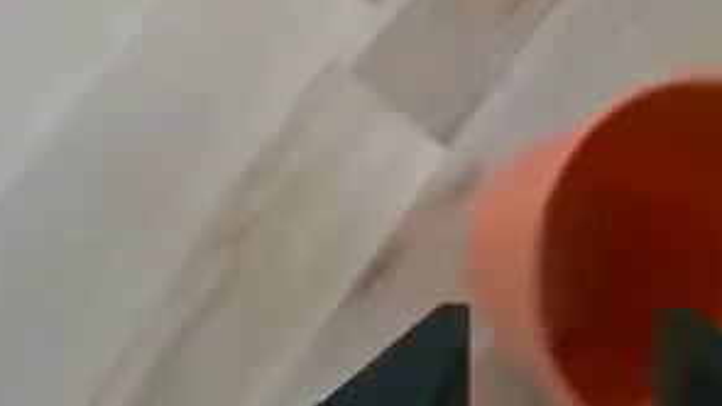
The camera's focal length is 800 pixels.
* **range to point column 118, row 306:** 23.3 cm
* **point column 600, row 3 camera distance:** 25.3 cm
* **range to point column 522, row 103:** 24.9 cm
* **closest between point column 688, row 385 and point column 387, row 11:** point column 688, row 385
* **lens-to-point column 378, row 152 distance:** 24.3 cm
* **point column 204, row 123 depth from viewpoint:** 23.8 cm
